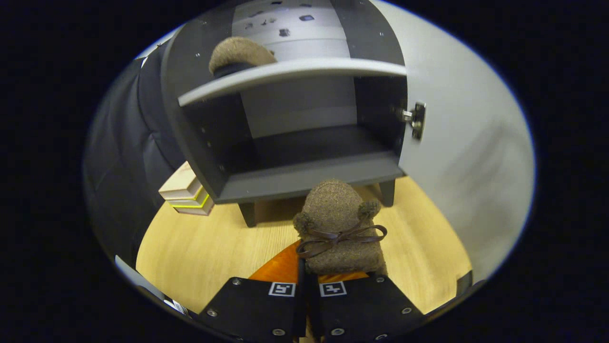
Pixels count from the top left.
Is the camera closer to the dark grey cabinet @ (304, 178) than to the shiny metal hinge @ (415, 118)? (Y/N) N
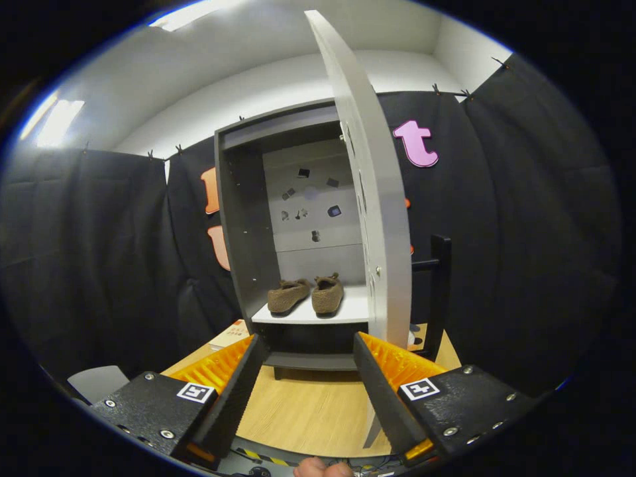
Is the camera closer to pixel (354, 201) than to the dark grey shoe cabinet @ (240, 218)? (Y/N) N
